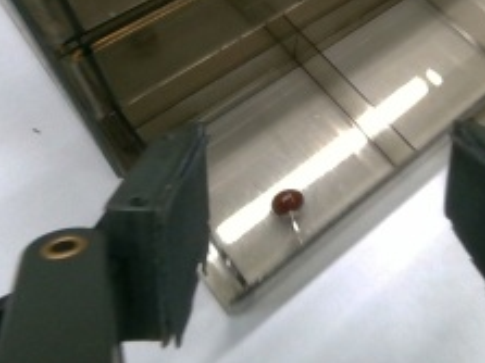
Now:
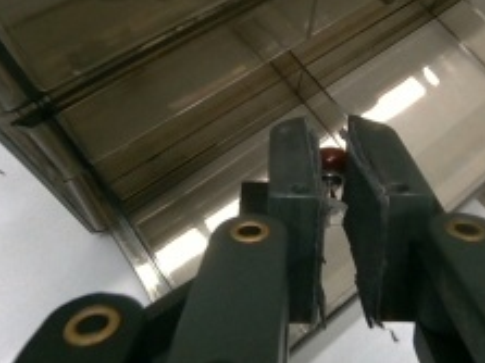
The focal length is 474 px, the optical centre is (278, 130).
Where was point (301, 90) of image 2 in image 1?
[297, 54]
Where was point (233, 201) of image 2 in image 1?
[240, 149]
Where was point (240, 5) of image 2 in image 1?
out of view
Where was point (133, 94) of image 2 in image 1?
[155, 41]
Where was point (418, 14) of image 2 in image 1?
out of view
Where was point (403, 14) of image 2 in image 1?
out of view
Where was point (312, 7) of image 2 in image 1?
out of view
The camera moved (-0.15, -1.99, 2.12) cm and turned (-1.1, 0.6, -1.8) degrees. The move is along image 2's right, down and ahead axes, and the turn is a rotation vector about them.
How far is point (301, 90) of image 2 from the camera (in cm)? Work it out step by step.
In image 1: (297, 54)
Lens distortion: small
Without the rotation = (297, 54) rotated by (1.1, -0.6, 1.8) degrees = (295, 45)
Shift in y = 45 - 90 = -45 px
Pixels from centre = 45 - 130 = -85 px
Depth = (focal length × move down - pixels from centre × move ahead) / shift = (474 × (-1.99) - (-85) × 2.12) / (-45) = (-943.26 - (-180.2)) / (-45) = -763.06 / (-45) = 17.0 cm
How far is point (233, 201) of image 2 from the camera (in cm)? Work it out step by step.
In image 1: (240, 149)
Lens distortion: small
Without the rotation = (240, 149) rotated by (1.1, -0.6, 1.8) degrees = (235, 139)
Shift in y = 139 - 201 = -62 px
Pixels from centre = 139 - 130 = 9 px
Depth = (focal length × move down - pixels from centre × move ahead) / shift = (474 × (-1.99) - 9 × 2.12) / (-62) = (-943.26 - 19.08) / (-62) = -962.34 / (-62) = 15.5 cm
